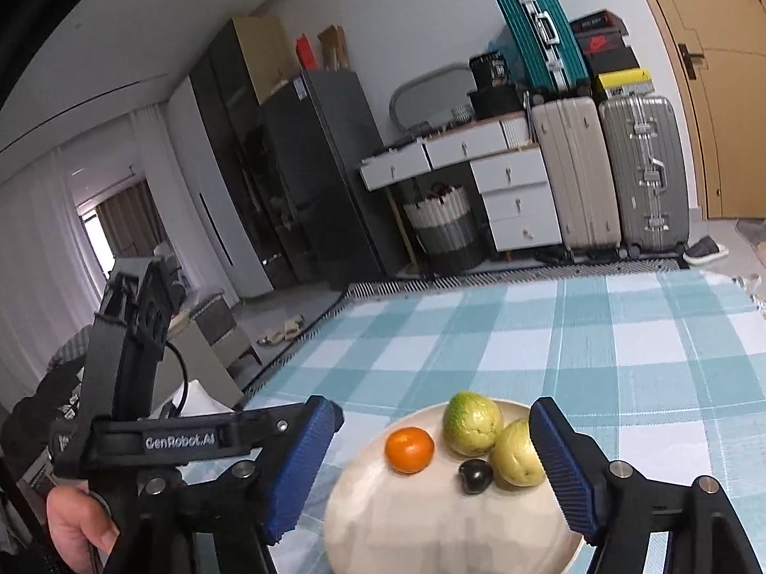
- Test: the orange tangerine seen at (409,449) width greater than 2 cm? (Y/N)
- Y
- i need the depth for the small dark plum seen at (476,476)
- 9.0 in
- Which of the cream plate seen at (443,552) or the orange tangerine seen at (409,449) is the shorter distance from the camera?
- the cream plate
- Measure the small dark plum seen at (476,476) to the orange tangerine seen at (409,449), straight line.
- 2.4 in
